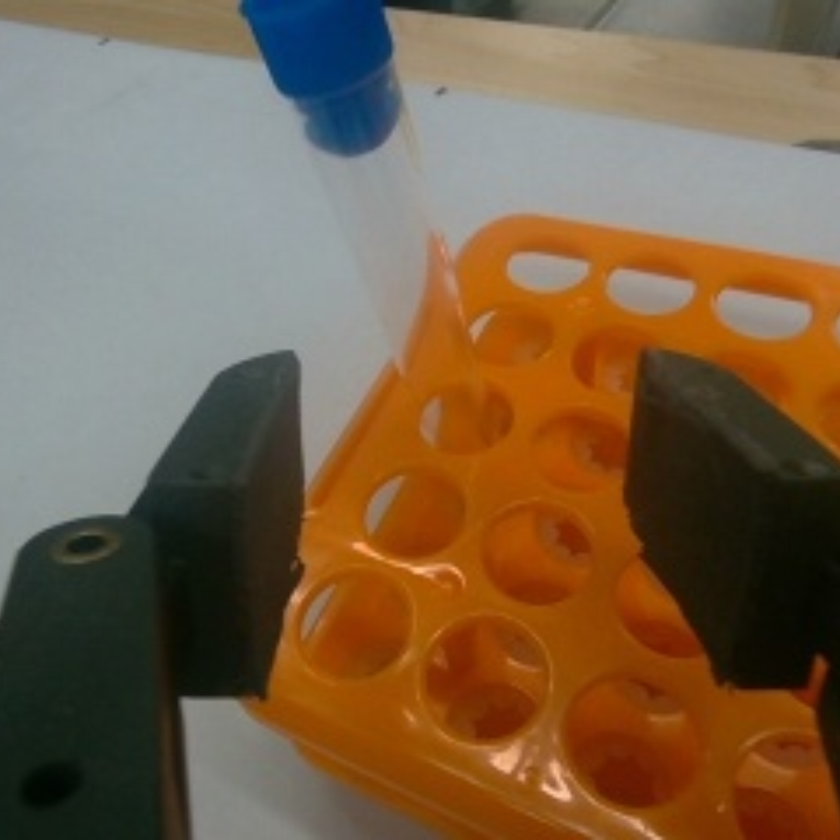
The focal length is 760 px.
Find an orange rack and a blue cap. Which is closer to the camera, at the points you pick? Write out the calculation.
Orange rack: pixel (491, 687), depth ≈ 11.3 cm
Blue cap: pixel (323, 40), depth ≈ 8.7 cm
Comparison: 8.7 < 11.3
Answer: blue cap
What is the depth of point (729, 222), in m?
0.239
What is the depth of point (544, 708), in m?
0.108
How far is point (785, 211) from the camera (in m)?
0.238
